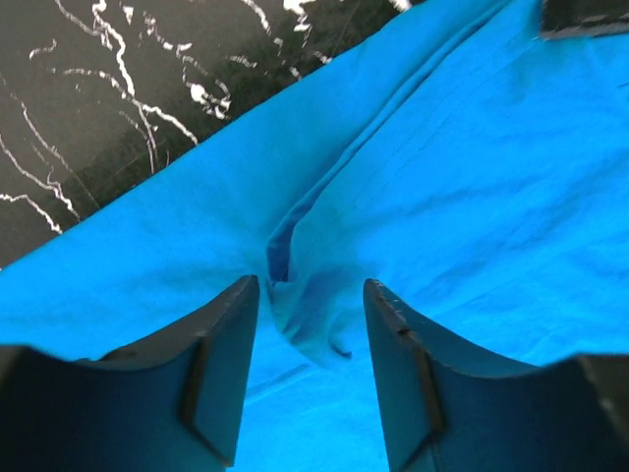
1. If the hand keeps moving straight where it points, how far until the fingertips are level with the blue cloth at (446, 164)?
That'd be 1.9 inches.
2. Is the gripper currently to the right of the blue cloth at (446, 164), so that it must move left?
no
